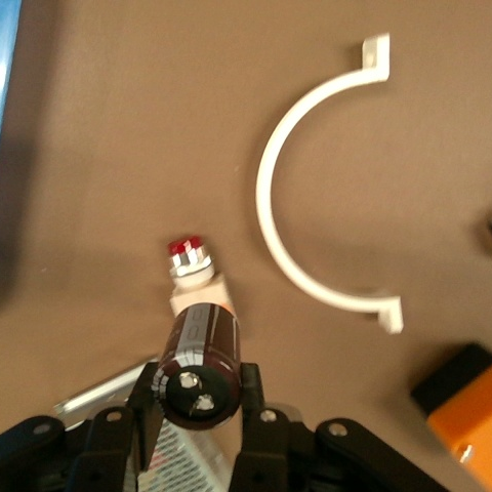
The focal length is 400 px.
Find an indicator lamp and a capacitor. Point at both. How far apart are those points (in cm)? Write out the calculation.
Indicator lamp: pixel (190, 271), depth ≈ 27.1 cm
Capacitor: pixel (199, 354), depth ≈ 12.7 cm
Offset in the image plane ≈ 2.5 cm
Depth offset = 27.1 - 12.7 = 14.4 cm
Distance = √(offset in the image plane² + depth offset²) = √(2.5² + 14.4²) = 14.6 cm
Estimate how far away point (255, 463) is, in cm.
9.0
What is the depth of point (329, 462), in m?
0.10
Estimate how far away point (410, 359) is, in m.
0.32
